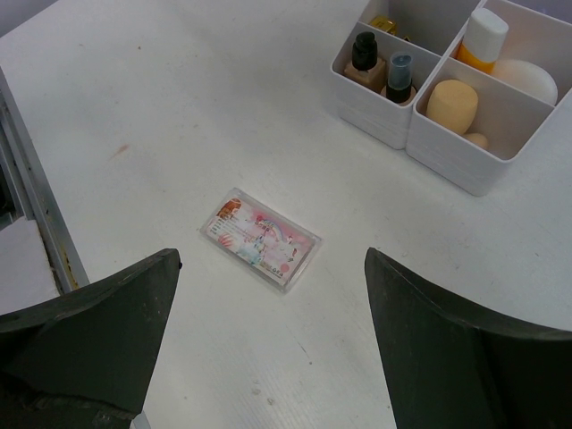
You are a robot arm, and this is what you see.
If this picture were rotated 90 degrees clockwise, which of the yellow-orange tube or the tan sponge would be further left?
The tan sponge.
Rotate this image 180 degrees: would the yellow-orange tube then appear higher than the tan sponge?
No.
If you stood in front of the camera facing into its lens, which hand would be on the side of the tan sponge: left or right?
Left.
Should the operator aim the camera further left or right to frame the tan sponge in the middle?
Right.
